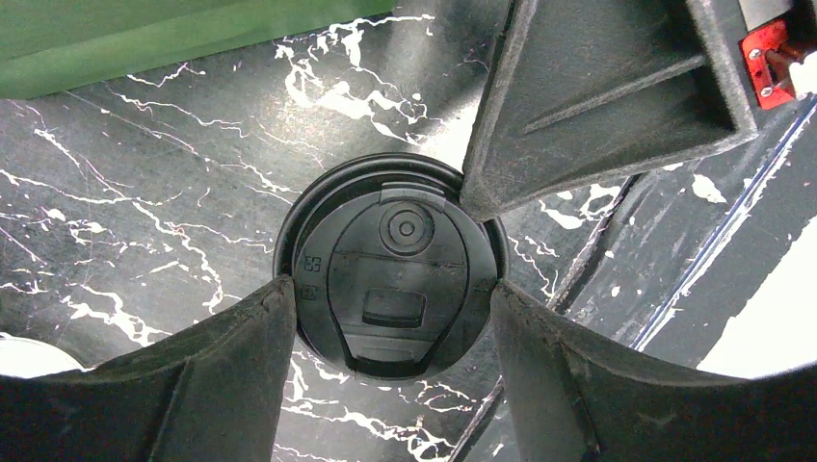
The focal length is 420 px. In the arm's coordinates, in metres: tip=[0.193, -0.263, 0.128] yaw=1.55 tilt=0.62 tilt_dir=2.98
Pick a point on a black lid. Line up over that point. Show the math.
Black lid: pixel (392, 262)
Going straight down, the gripper lands at: (394, 284)
Error right in the picture ≈ -0.001 m
Error up in the picture ≈ 0.010 m
Picture right, in the arm's axes = (cos(yaw), sin(yaw)) = (cos(1.55), sin(1.55)) = (0.021, 1.000)
Picture up, in the arm's axes = (-sin(yaw), cos(yaw)) = (-1.000, 0.021)
Move = error right · picture right + error up · picture up = -0.001 · (0.021, 1.000) + 0.010 · (-1.000, 0.021) = (-0.010, -0.001) m
Target = tip + move = (0.193, -0.263) + (-0.010, -0.001) = (0.183, -0.264) m
Distance to move = √((-0.010)² + (-0.001)²) = 0.010 m
Lined up before moving (within 0.02 m)? 0.010 < 0.02, so yes
